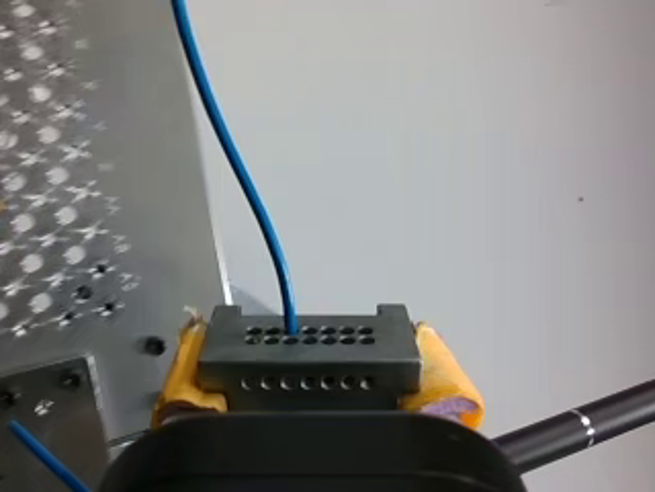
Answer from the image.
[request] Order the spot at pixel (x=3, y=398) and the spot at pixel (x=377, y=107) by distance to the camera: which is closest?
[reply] spot at pixel (x=3, y=398)
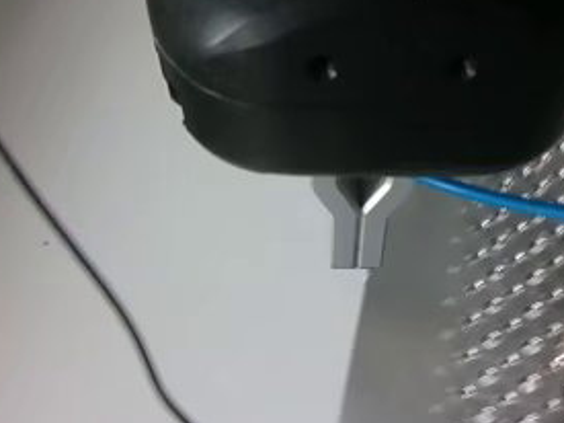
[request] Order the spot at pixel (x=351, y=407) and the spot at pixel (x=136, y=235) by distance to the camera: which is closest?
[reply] spot at pixel (x=351, y=407)
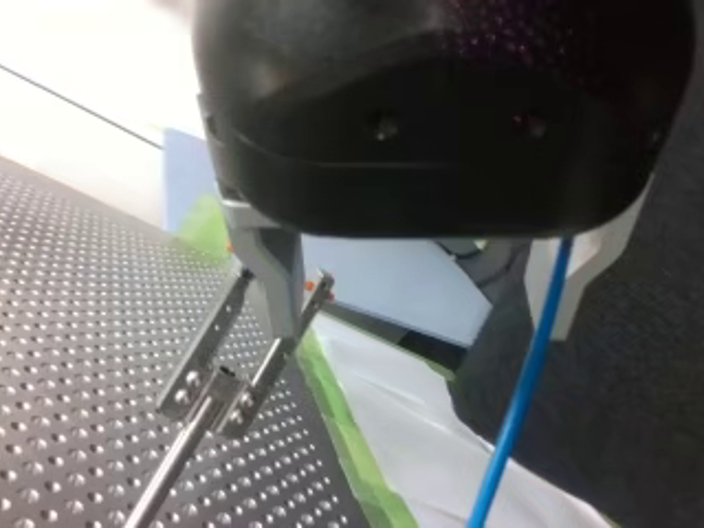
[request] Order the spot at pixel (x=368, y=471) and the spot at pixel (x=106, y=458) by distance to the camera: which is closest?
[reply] spot at pixel (x=106, y=458)
